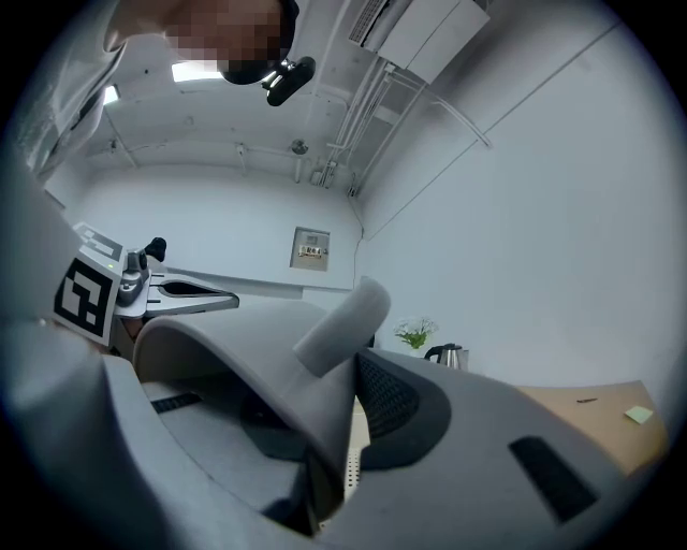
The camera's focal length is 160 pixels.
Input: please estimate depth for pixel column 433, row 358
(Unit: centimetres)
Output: Looks like 72.7 cm.
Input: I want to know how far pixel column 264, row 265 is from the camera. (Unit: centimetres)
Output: Around 177.0 cm.
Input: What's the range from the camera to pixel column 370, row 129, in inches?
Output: Somewhere near 58.4 in.
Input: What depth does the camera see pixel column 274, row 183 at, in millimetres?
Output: The camera is 2020 mm from pixel column 274, row 183.
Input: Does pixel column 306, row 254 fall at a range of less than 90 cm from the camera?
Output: Nope.
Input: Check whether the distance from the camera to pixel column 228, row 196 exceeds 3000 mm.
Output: Nope.
